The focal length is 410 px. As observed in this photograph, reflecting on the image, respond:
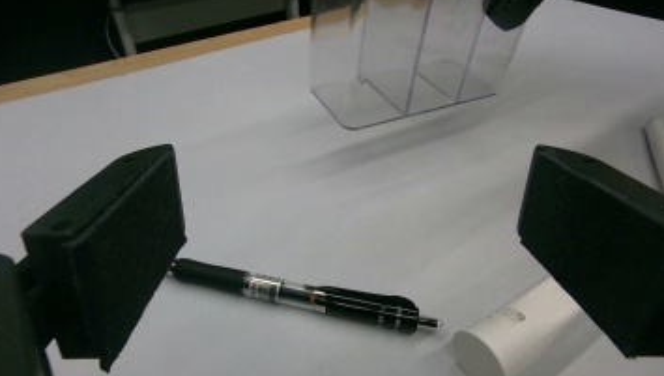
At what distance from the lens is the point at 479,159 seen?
29.7 centimetres

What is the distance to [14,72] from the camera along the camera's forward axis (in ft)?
5.311

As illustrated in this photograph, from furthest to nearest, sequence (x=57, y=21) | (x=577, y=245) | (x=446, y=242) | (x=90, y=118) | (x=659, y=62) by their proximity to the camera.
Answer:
1. (x=57, y=21)
2. (x=659, y=62)
3. (x=90, y=118)
4. (x=446, y=242)
5. (x=577, y=245)

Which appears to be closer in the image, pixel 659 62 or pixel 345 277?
pixel 345 277

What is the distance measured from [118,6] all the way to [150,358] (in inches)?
67.18

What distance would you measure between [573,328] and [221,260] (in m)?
0.176

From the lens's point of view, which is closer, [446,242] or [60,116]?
[446,242]

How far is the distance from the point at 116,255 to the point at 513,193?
0.831 feet

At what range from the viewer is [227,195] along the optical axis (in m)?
0.269

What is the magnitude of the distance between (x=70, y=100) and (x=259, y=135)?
0.655ft

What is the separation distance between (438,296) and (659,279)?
149 millimetres

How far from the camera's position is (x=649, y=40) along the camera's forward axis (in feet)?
1.528

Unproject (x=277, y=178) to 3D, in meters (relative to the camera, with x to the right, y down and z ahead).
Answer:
(-0.038, -0.007, 0.282)

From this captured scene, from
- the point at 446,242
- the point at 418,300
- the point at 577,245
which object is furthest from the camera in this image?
the point at 446,242

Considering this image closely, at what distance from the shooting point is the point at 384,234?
24.2 cm

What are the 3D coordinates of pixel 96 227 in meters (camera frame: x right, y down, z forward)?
(-0.038, 0.006, 0.065)

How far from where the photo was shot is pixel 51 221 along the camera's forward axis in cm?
6.4

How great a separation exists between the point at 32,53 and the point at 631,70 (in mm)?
1974

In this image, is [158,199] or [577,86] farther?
[577,86]

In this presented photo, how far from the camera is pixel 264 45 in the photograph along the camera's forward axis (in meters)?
0.473

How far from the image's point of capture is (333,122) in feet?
1.107

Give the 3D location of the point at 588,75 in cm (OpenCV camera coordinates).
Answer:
(25.2, -11.0, 40.0)

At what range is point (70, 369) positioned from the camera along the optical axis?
0.179m
